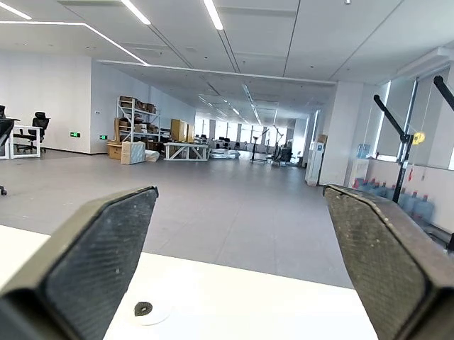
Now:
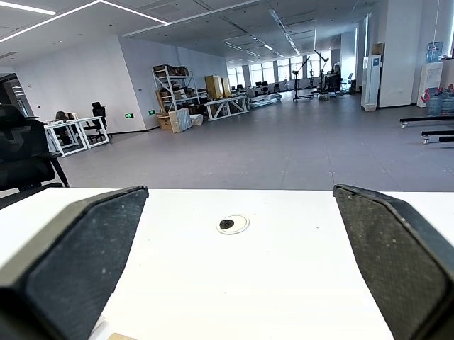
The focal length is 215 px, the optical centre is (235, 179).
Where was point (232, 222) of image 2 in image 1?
[150, 306]
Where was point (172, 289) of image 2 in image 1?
out of view
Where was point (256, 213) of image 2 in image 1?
[184, 299]
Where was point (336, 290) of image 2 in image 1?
out of view
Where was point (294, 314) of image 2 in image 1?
out of view
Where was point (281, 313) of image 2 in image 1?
out of view
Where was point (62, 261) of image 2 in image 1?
on the gripper
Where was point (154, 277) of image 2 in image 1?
out of view
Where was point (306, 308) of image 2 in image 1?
out of view
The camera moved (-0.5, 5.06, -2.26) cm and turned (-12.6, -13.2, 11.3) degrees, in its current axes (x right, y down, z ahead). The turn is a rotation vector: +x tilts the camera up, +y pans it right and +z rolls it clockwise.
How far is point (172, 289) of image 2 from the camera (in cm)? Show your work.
Same point in image 1: out of view, so can't triangulate
Depth by eye ≈ 27.5 cm
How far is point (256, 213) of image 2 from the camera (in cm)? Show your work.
Same point in image 1: (184, 299)
Lens distortion: small
Corrected for the turn = (184, 299) rotated by (12.6, 13.2, -11.3) degrees = (254, 244)
Parallax in y = 244 - 213 = 31 px
Pixels from centre = 244 - 179 = 65 px
Depth = (focal length · move down - pixels from centre · move ahead) / parallax = (215 · 5.06 - 65 · (-2.26)) / 31 = (1087.9 - (-146.9)) / 31 = 1234.8 / 31 = 39.8 cm
